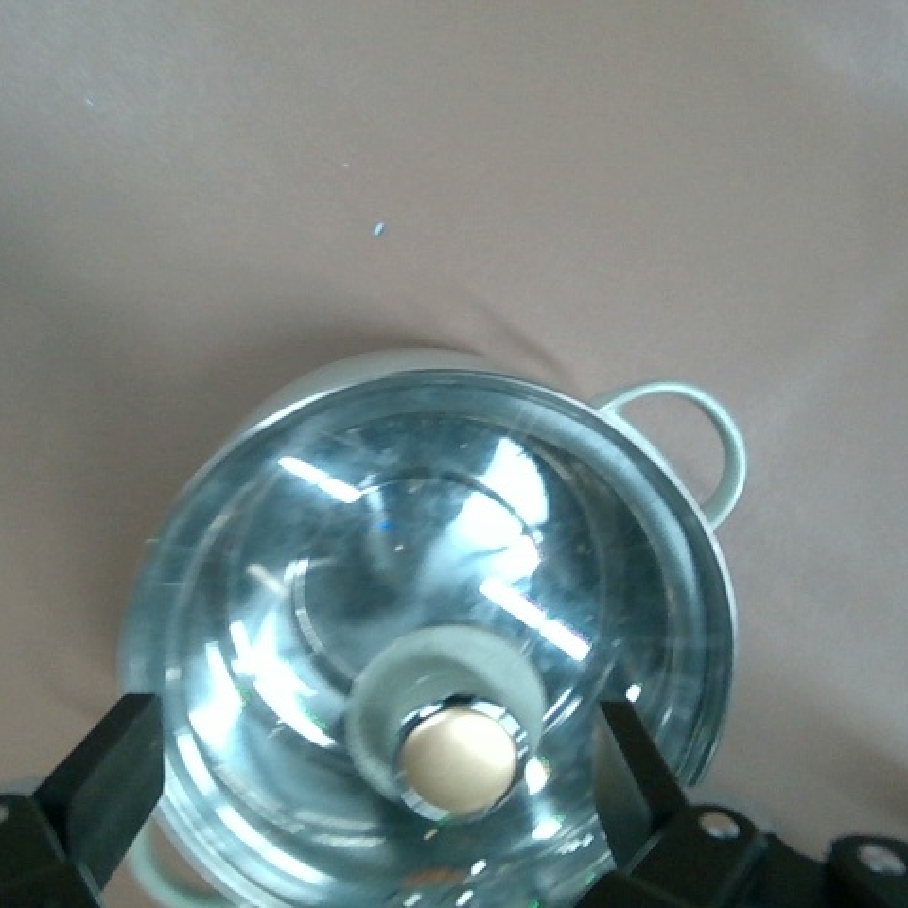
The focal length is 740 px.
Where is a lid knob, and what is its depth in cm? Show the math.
Pixel: (458, 757)
Edges: (423, 797), (498, 723)
Size in pixels = √((498 − 423)² + (797 − 723)²) = 105 px
Actual size ≈ 3.2 cm
Depth = focal length × actual size / size in pixels = 740 × 3.2 / 105 = 22.6 cm
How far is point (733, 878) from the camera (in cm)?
9.3
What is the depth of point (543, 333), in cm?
39.9
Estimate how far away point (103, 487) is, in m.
0.39
